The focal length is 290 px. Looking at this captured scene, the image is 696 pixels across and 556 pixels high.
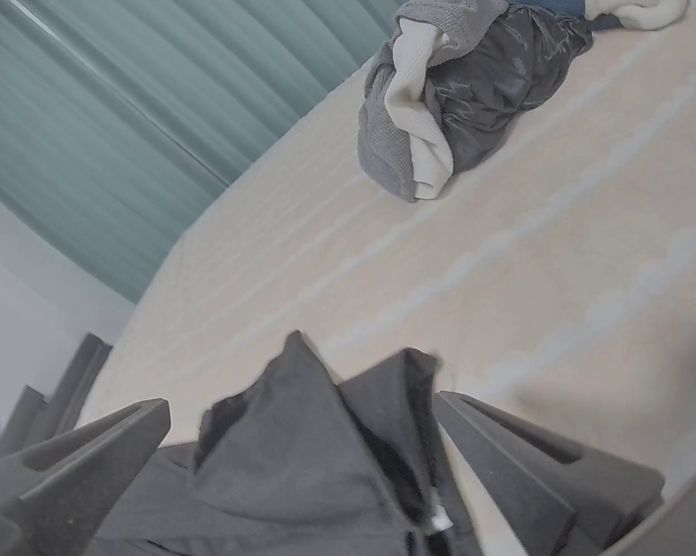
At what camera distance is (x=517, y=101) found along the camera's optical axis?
9.00 inches

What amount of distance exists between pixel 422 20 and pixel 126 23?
1.696 meters

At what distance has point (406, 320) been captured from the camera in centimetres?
20.2

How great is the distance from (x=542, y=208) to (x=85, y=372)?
8.783ft

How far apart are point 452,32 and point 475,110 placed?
0.239 ft

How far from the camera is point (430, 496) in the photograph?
0.124 meters

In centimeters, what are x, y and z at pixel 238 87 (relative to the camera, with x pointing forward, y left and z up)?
(121.9, 52.9, 97.3)

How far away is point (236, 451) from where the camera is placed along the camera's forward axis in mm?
214

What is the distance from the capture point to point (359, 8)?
1062 millimetres

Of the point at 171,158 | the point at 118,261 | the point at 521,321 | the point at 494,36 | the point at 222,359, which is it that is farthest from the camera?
the point at 118,261

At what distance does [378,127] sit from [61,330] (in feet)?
8.839

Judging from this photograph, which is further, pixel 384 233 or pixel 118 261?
pixel 118 261

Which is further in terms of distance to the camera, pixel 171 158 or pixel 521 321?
pixel 171 158

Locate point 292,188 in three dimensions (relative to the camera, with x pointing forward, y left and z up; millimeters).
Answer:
(553, 107, 179)

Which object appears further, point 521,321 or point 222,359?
point 222,359

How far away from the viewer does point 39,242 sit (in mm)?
1535

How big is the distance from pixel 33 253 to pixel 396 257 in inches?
111.68

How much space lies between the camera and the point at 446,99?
224 millimetres

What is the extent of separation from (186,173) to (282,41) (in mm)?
931

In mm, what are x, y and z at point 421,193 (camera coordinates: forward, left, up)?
(263, -69, 77)

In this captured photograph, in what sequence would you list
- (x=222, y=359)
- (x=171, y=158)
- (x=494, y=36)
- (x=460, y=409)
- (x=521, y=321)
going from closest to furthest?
1. (x=460, y=409)
2. (x=521, y=321)
3. (x=494, y=36)
4. (x=222, y=359)
5. (x=171, y=158)

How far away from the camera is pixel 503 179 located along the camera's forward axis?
8.42 inches

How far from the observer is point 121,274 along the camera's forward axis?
1.932 meters
